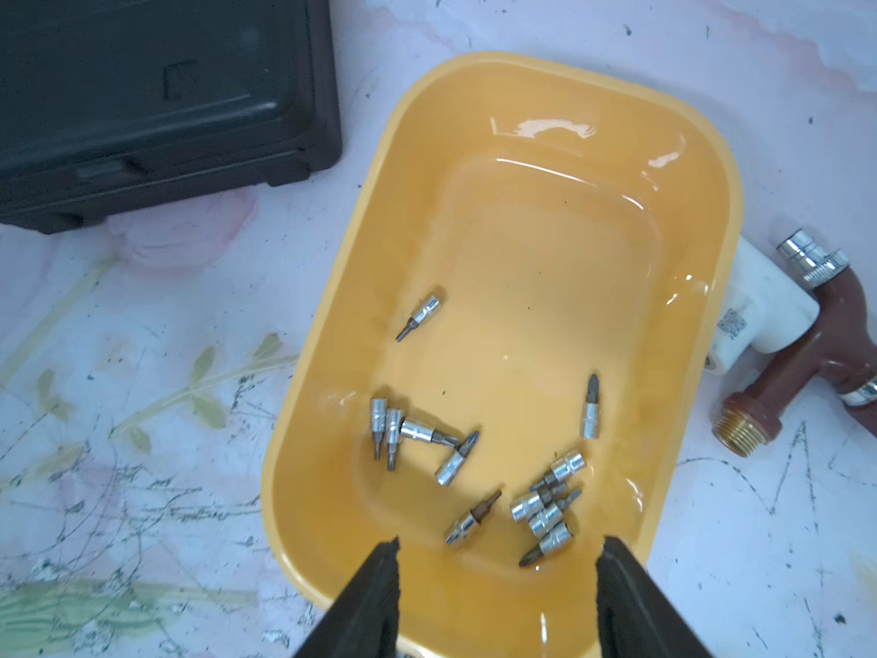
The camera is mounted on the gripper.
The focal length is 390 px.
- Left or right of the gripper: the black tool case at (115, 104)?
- Left.
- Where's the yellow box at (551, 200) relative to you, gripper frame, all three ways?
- Right by 0.033 m; up by 0.052 m; forward by 0.182 m.
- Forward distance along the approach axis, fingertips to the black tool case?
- 0.165 m.
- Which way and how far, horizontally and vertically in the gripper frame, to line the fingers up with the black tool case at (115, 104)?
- Left by 0.198 m; up by 0.099 m.
